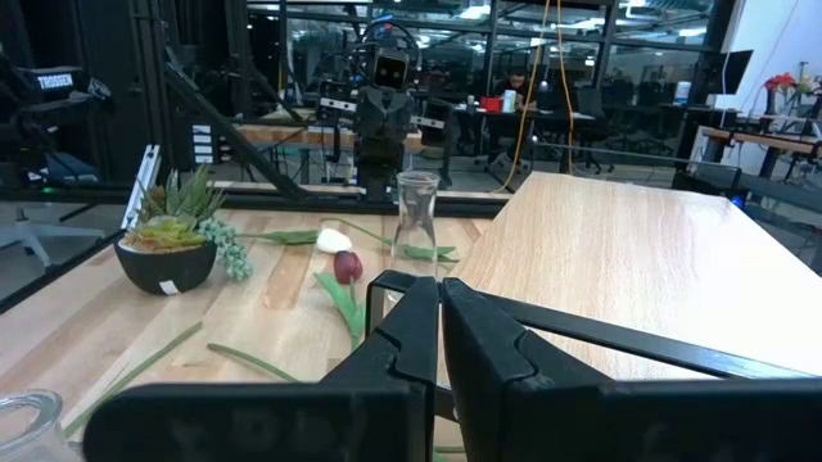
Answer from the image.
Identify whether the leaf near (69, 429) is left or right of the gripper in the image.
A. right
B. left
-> B.
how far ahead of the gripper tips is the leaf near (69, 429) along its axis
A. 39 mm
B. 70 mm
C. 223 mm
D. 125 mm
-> D.
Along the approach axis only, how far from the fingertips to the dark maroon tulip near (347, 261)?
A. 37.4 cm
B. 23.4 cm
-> A.
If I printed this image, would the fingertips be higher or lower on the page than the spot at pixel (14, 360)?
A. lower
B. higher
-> B.
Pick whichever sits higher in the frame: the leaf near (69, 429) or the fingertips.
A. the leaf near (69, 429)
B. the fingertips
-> B.
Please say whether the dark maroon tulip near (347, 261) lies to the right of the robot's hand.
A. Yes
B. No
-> B.
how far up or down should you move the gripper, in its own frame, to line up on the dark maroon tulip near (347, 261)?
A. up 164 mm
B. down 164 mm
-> B.
